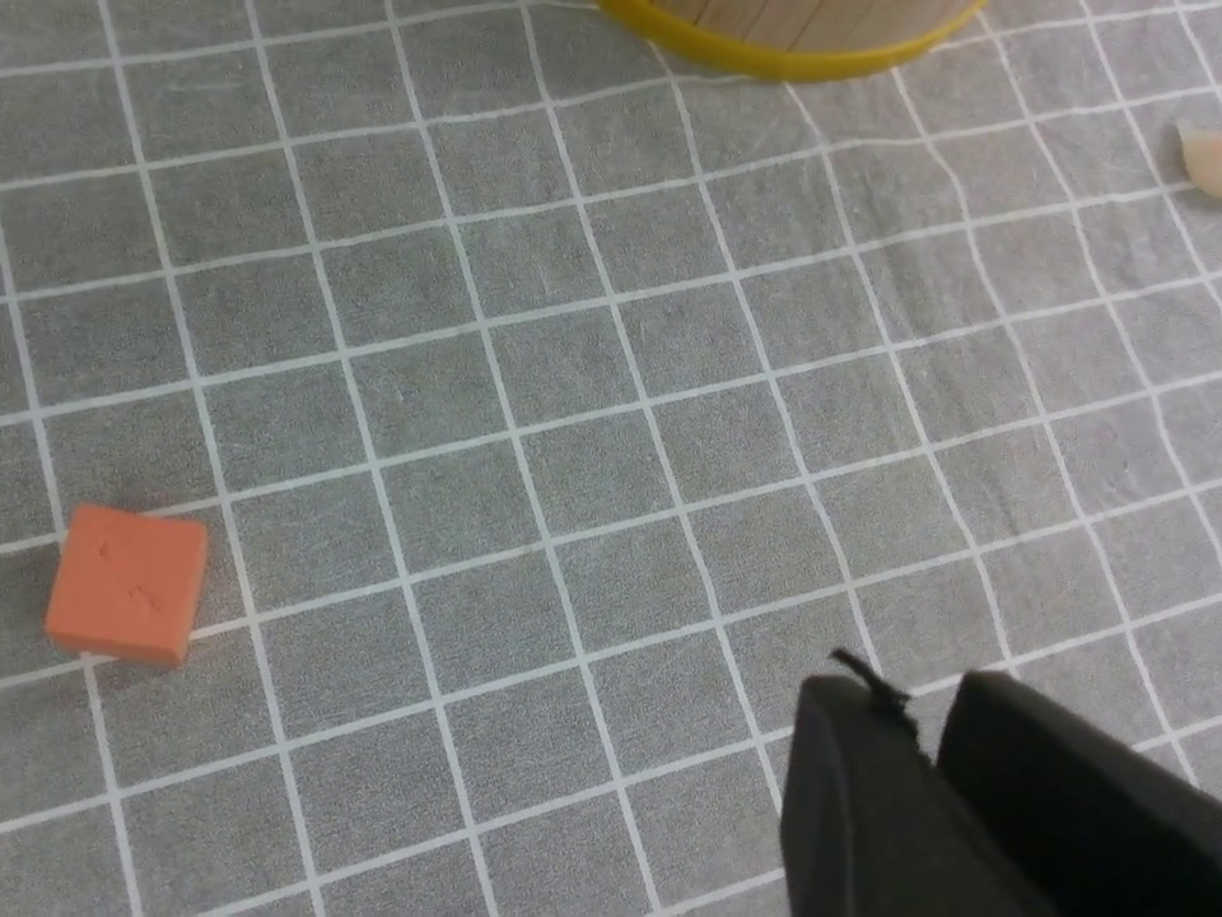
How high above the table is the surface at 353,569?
Its height is 0.0 cm.
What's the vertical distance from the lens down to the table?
It's 35.4 cm up.
